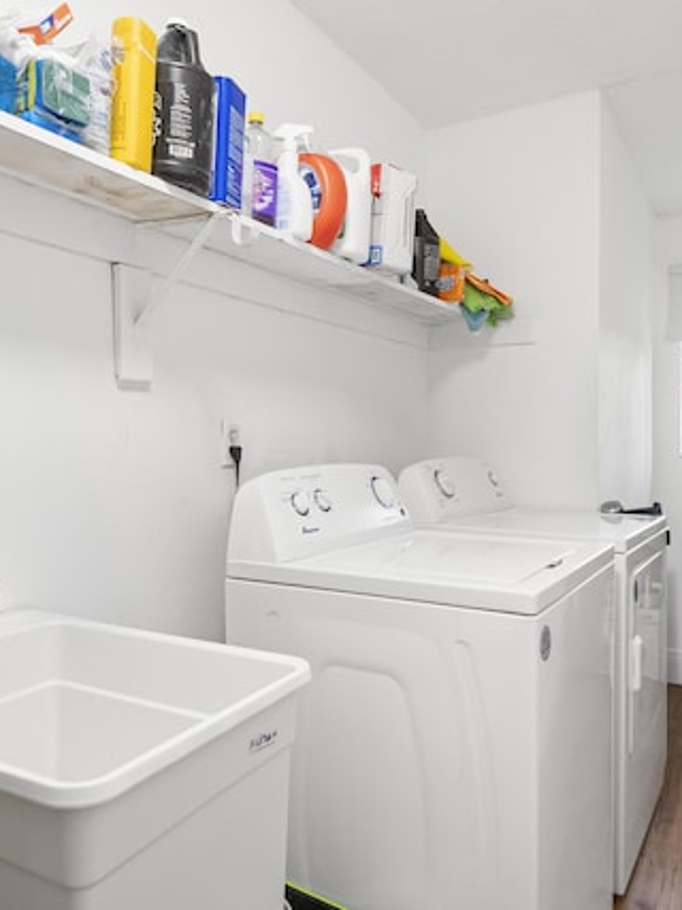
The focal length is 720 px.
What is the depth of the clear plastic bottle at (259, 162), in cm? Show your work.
Edges: (263, 115), (258, 221)
Physical span ≈ 22.8 cm
Span in the image = √((263 − 258)² + (221 − 115)²) = 106 px
Depth = focal length × physical span / span in the image = 720 × 22.8 / 106 = 154.9 cm
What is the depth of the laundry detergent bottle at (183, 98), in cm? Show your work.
Edges: (185, 24), (180, 187)
Physical span ≈ 28.7 cm
Span in the image = √((185 − 180)² + (187 − 24)²) = 163 px
Depth = focal length × physical span / span in the image = 720 × 28.7 / 163 = 126.8 cm
